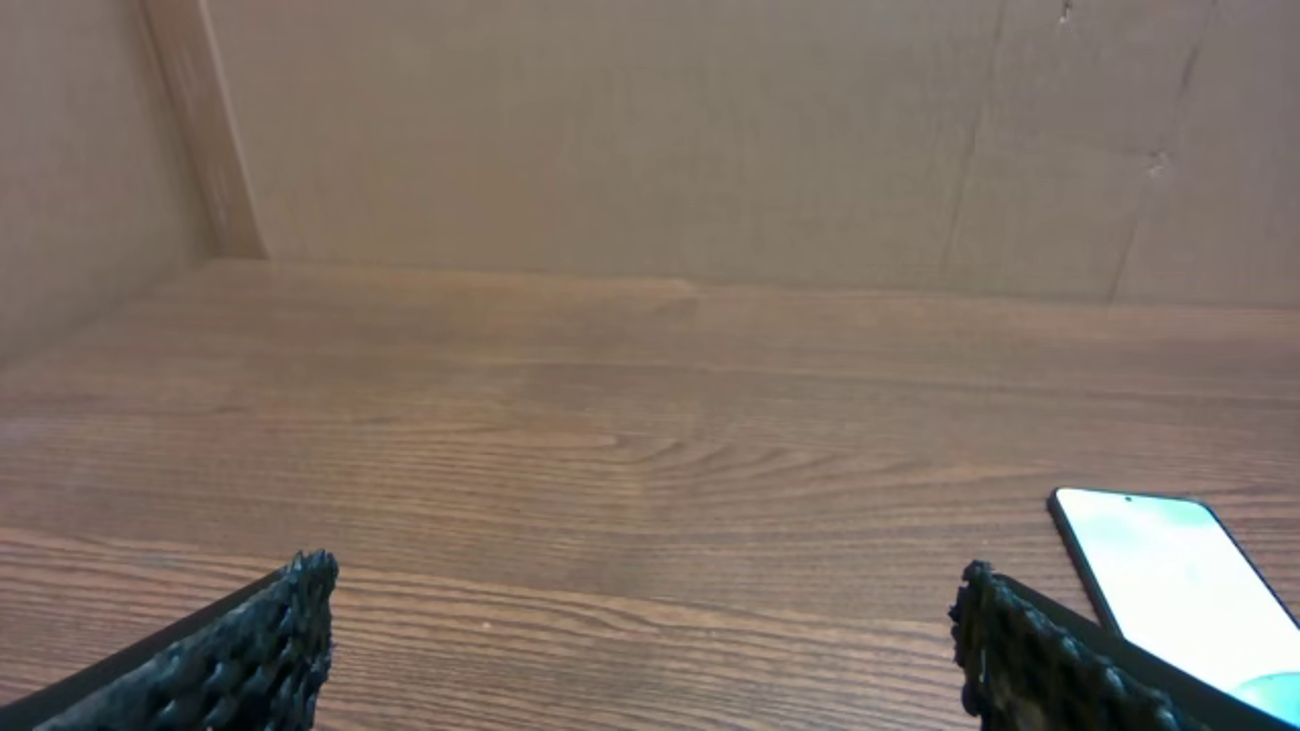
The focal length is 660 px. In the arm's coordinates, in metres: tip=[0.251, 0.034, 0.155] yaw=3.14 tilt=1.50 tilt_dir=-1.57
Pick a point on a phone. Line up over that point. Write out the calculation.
Phone: pixel (1181, 595)
Where the gripper would land: below the image
Gap right in the image ≈ 0.235 m
Gap up in the image ≈ 0.133 m
Image right, in the arm's axes = (cos(yaw), sin(yaw)) = (cos(3.14), sin(3.14)) = (-1.000, 0.002)
Image up, in the arm's axes = (-sin(yaw), cos(yaw)) = (-0.002, -1.000)
Move = gap right × image right + gap up × image up = 0.235 × (-1.000, 0.002) + 0.133 × (-0.002, -1.000) = (-0.235, -0.133) m
Goal = tip + move = (0.251, 0.034) + (-0.235, -0.133) = (0.016, -0.099) m
Distance to move = √((-0.235)² + (-0.133)²) = 0.270 m
Already lined up (within 0.02 m)? 0.270 ≥ 0.02, so no
